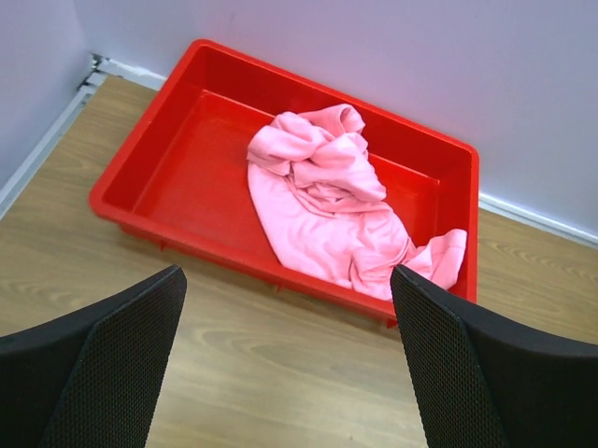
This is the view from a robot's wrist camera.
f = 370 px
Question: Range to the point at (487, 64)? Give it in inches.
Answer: Around 17.0 inches

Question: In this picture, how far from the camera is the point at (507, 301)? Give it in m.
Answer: Around 0.527 metres

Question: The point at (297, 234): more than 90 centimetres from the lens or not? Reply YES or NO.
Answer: NO

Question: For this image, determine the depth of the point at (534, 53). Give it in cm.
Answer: Around 40.9 centimetres

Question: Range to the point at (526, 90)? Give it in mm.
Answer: Around 447 millimetres

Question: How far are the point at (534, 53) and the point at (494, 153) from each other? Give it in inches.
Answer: Around 6.3 inches

